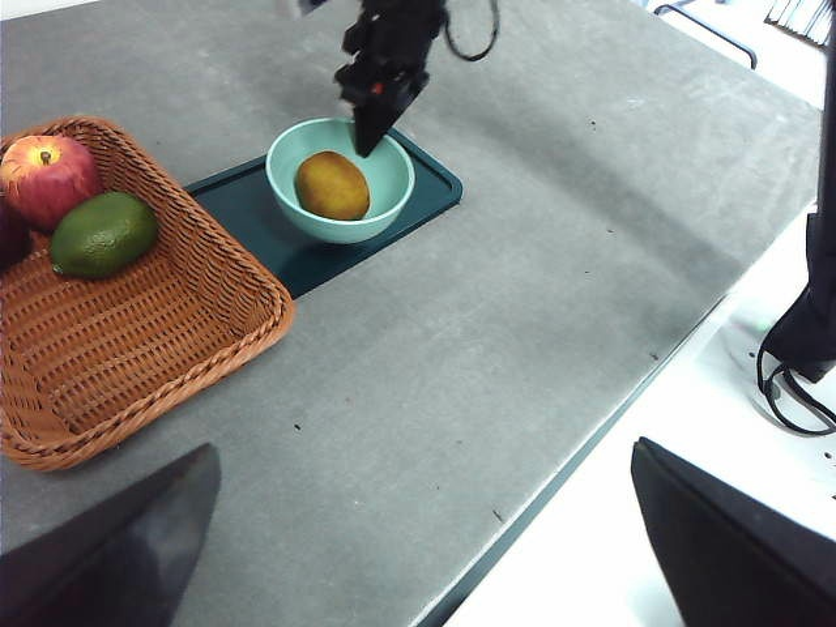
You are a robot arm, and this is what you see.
Query: So if I just push forward from here, do I pass within 40 millimetres of the small rounded orange-brown fruit at pixel (332, 184)?
Result: no
Query: Distance of the small rounded orange-brown fruit at pixel (332, 184) from the lens?
Result: 526 millimetres
